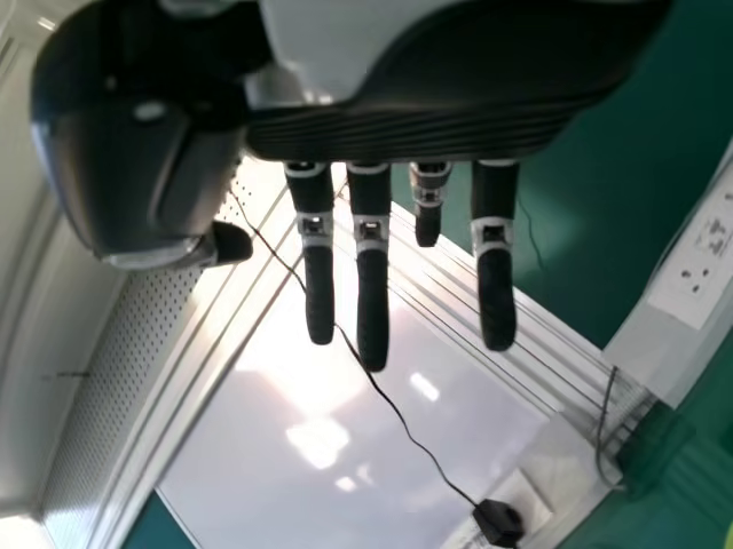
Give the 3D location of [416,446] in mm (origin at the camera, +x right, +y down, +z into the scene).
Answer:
(38, 259, 618)

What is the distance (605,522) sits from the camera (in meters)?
0.414

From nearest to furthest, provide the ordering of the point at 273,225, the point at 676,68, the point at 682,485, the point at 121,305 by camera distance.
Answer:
the point at 682,485, the point at 676,68, the point at 273,225, the point at 121,305

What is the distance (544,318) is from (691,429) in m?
0.246

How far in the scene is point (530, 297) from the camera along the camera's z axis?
58.9 cm

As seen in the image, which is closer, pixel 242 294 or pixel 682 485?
pixel 682 485

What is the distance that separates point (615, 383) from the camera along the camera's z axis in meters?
0.515

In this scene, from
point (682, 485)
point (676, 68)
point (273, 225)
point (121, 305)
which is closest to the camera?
point (682, 485)

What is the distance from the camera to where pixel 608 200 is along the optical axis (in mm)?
560

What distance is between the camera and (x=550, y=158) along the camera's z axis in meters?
0.600

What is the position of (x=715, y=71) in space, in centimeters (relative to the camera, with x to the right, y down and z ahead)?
(50.4, -31.7, 51.0)

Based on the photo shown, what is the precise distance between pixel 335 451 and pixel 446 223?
0.408 metres

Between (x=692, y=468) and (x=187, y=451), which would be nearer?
(x=692, y=468)

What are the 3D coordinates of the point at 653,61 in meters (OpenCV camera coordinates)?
(0.409, -0.334, 0.552)

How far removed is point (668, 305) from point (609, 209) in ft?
0.537

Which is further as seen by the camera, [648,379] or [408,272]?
[408,272]

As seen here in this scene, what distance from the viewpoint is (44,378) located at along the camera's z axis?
2.681 ft

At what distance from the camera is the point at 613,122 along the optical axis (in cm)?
56.9

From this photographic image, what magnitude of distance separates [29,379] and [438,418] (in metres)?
0.930

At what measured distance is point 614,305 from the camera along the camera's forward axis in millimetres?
541

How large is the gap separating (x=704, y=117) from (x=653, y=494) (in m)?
0.529

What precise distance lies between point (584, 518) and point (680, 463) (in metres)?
0.145

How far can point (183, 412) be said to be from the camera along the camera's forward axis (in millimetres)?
782
